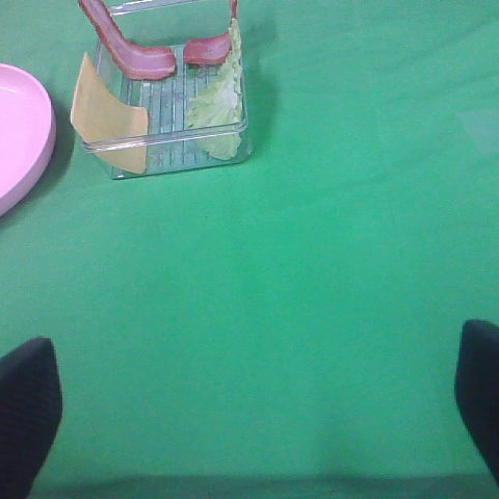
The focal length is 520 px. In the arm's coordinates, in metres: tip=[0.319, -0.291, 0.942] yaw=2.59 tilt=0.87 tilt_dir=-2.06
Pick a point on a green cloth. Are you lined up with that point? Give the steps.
Green cloth: at (254, 317)
Where the gripper would land if it went straight down: (262, 459)
Offset right in the image ≈ -0.005 m
Offset up in the image ≈ 0.090 m
Image right, in the arm's axes = (cos(yaw), sin(yaw)) = (cos(2.59), sin(2.59)) = (-0.852, 0.524)
Image up, in the arm's axes = (-sin(yaw), cos(yaw)) = (-0.524, -0.852)
Move = offset right × image right + offset up × image up = -0.005 × (-0.852, 0.524) + 0.090 × (-0.524, -0.852) = (-0.043, -0.079) m
Target = tip + move = (0.319, -0.291) + (-0.043, -0.079) = (0.276, -0.370) m
Distance to move = √((-0.043)² + (-0.079)²) = 0.090 m
Lined up (within 0.02 m)? 0.090 ≥ 0.02, so no
